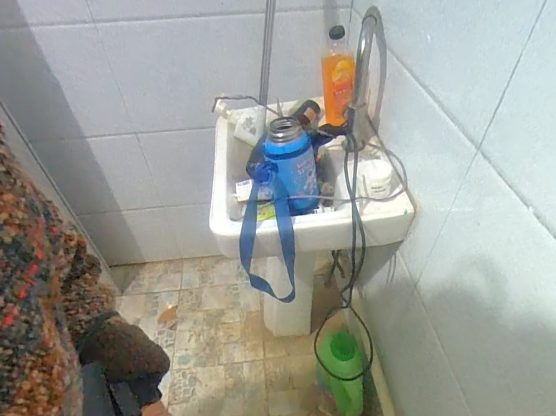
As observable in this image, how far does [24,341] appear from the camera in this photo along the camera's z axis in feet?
0.472

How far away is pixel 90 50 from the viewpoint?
0.899m

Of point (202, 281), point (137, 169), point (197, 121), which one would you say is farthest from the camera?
point (202, 281)

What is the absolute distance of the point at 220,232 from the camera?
1.944 ft

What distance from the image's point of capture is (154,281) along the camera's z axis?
138.7 centimetres

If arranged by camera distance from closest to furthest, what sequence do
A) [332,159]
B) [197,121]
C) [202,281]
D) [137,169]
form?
[332,159] → [197,121] → [137,169] → [202,281]

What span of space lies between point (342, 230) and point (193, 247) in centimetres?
96.1

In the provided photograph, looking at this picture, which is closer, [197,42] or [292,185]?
[292,185]

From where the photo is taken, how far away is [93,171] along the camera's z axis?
114.5 cm

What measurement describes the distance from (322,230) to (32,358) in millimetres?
466

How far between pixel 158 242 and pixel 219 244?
24.8cm

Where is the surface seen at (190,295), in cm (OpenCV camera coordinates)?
(-33.3, 33.3, 131.9)

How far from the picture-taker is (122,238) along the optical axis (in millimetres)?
1384

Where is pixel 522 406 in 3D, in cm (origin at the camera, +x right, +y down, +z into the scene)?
(26.6, 21.7, 37.8)

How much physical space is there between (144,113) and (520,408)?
1033 millimetres

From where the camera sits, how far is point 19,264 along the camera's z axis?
150 millimetres

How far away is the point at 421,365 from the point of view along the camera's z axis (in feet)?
2.287

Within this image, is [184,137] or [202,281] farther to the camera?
[202,281]

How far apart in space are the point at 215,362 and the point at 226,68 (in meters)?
0.924

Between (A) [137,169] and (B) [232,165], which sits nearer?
(B) [232,165]

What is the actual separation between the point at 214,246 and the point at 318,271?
0.429 metres

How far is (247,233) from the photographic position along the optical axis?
0.577 m

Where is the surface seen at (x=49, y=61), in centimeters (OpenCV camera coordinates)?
(-61.0, -39.2, 92.8)
